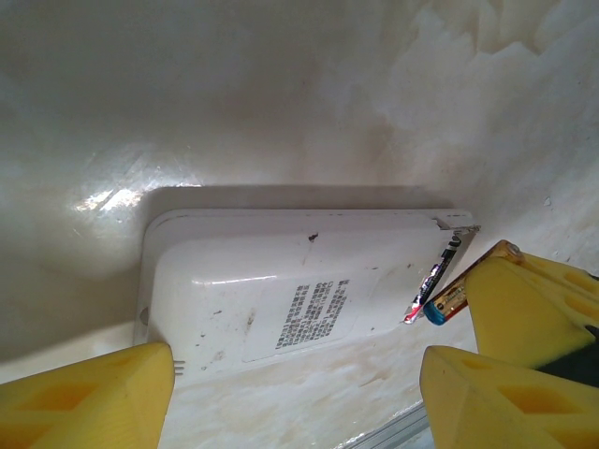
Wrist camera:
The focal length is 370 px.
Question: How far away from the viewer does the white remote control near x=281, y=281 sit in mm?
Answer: Estimated at 94 mm.

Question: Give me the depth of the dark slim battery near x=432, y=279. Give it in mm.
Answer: Roughly 139 mm.

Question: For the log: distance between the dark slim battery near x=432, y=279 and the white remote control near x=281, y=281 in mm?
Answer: approx 72 mm

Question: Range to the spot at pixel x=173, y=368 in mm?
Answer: That's 94 mm.

